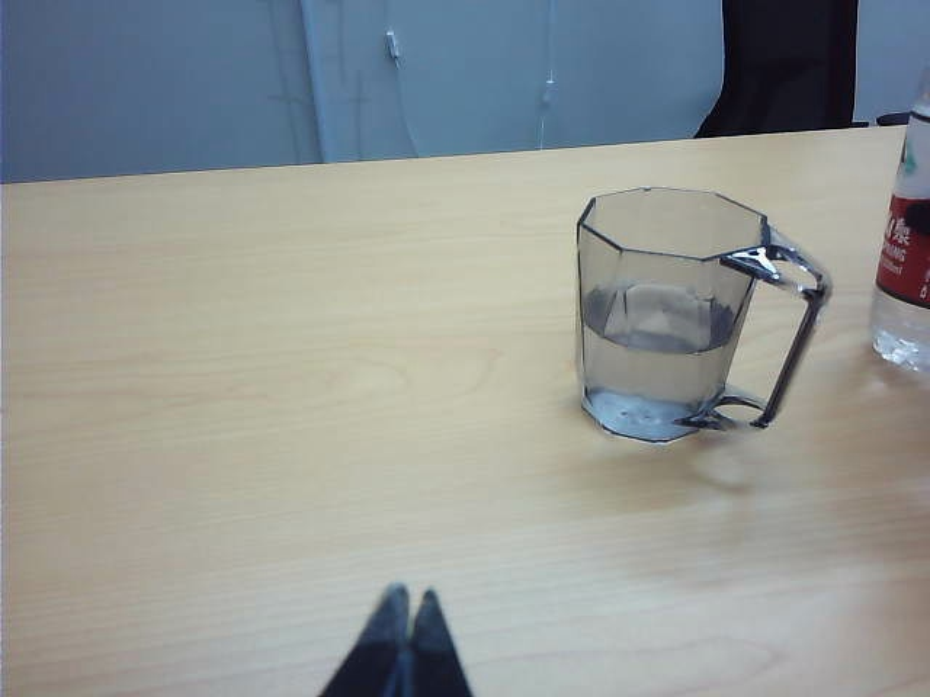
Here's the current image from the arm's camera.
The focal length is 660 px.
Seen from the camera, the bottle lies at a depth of 35.2 centimeters.
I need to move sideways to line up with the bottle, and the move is 23.2 centimeters right.
